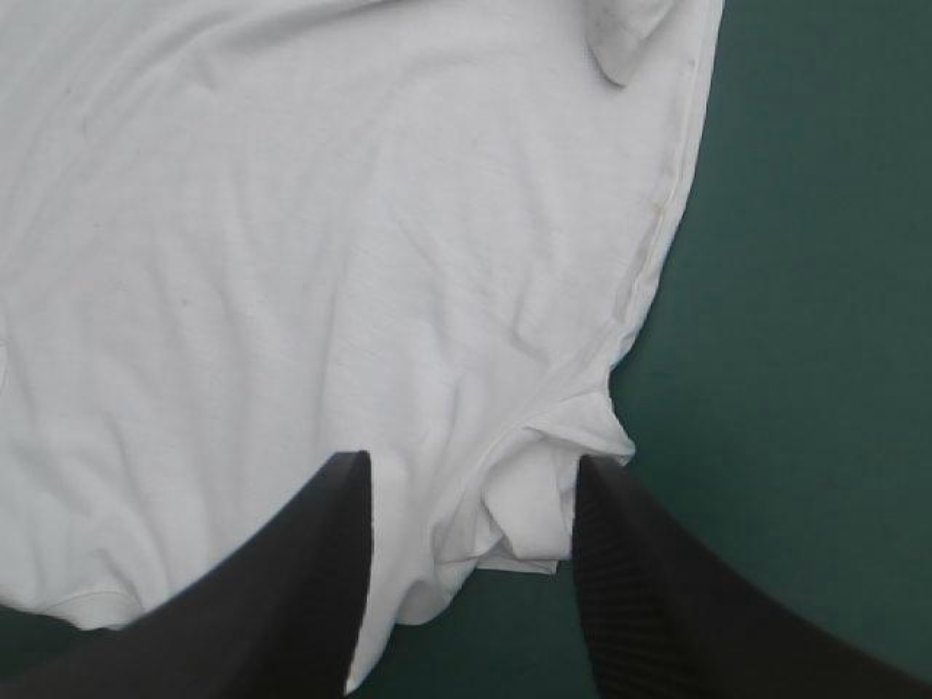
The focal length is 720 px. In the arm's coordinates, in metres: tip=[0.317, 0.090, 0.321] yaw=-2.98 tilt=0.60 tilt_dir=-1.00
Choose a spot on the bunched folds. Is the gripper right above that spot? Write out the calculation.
Bunched folds: at (546, 503)
Where the gripper would land: (594, 472)
Error right in the image ≈ -0.023 m
Error up in the image ≈ -0.015 m
Image right, in the arm's axes = (cos(yaw), sin(yaw)) = (cos(-2.98), sin(-2.98)) = (-0.987, -0.161)
Image up, in the arm's axes = (-sin(yaw), cos(yaw)) = (0.161, -0.987)
Move = error right × image right + error up × image up = -0.023 × (-0.987, -0.161) + (-0.015) × (0.161, -0.987) = (0.020, 0.019) m
Target = tip + move = (0.317, 0.090) + (0.020, 0.019) = (0.337, 0.109) m
Length of the move = √(0.020² + 0.019²) = 0.028 m
Lined up (within 0.02 m)? 0.028 ≥ 0.02, so no
